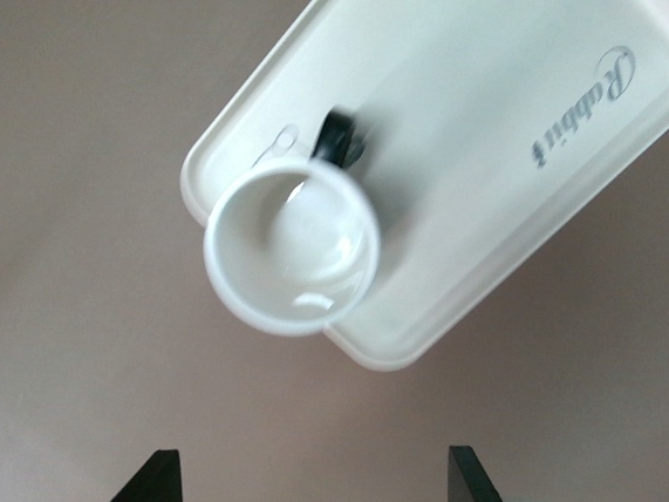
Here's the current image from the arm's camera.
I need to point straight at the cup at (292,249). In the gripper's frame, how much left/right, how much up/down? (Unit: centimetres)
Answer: left by 2.8 centimetres, up by 7.4 centimetres
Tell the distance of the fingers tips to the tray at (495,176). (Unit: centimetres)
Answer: approximately 23.5 centimetres
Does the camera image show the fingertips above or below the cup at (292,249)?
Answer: below
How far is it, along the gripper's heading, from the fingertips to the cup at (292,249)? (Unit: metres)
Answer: approximately 0.169 metres
